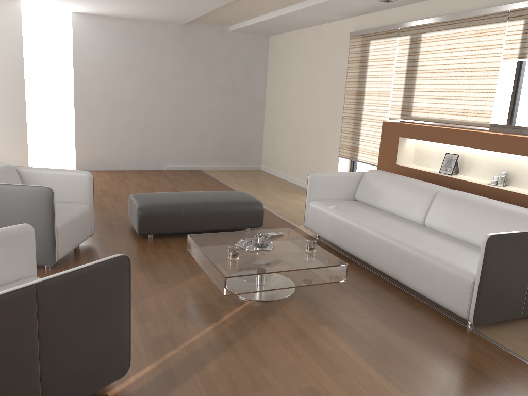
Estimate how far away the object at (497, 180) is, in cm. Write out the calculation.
Edges: (490, 181), (506, 181)
Actual size ≈ 14.5 cm
Size in the image = 506 − 490 = 16 px
Focal length ≈ 460 px
Depth = focal length × actual size ÷ size in the image = 460 × 14.5 ÷ 16 = 416.9 cm
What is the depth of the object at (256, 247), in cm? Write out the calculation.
Edges: (235, 244), (274, 244)
Actual size ≈ 29.4 cm
Size in the image = 274 − 235 = 39 px
Depth = focal length × actual size ÷ size in the image = 460 × 29.4 ÷ 39 = 346.8 cm
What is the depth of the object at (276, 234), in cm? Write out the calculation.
Edges: (267, 234), (283, 233)
Actual size ≈ 13.7 cm
Size in the image = √((283 − 267)² + (234 − 233)²) = 16 px
Depth = focal length × actual size ÷ size in the image = 460 × 13.7 ÷ 16 = 393.9 cm
